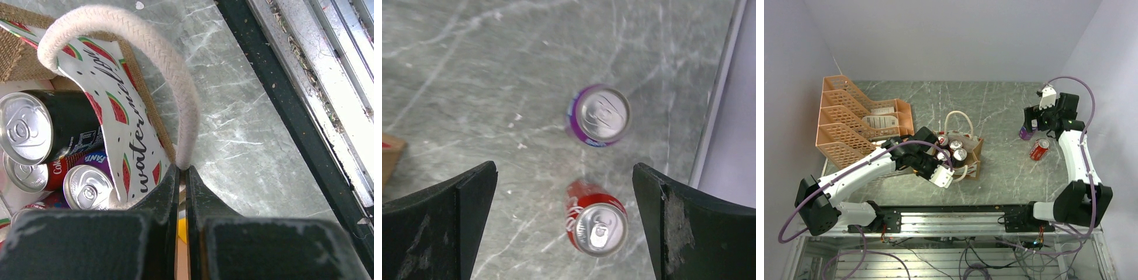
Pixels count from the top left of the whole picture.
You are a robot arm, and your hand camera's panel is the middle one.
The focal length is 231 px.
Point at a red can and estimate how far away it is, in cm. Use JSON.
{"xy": [595, 224], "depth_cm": 22.1}
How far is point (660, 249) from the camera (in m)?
0.103
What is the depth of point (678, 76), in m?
0.351
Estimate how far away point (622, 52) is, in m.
0.342
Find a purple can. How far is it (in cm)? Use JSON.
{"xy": [599, 115], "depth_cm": 22.3}
